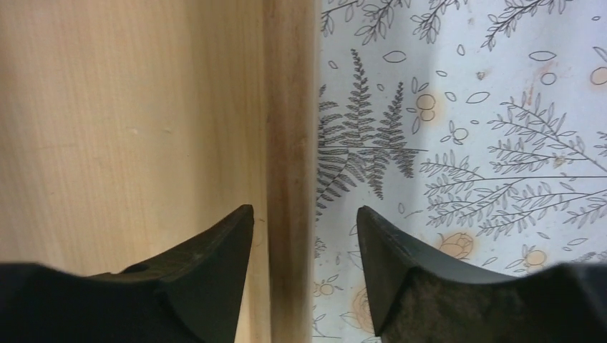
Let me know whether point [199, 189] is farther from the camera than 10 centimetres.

Yes

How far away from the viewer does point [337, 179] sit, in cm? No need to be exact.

17 centimetres

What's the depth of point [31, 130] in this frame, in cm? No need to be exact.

18 centimetres

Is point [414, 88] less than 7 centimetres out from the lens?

No

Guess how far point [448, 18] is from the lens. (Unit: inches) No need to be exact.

6 inches

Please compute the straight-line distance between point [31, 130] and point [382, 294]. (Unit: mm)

209 millimetres

